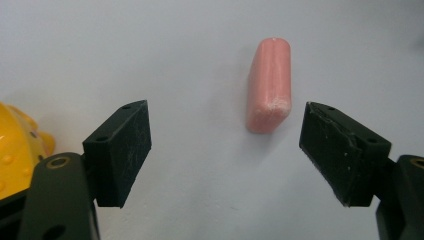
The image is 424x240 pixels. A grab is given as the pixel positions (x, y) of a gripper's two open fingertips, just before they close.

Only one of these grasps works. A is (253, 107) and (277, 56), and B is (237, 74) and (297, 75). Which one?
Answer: B

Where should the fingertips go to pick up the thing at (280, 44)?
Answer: [[239, 85], [292, 93]]

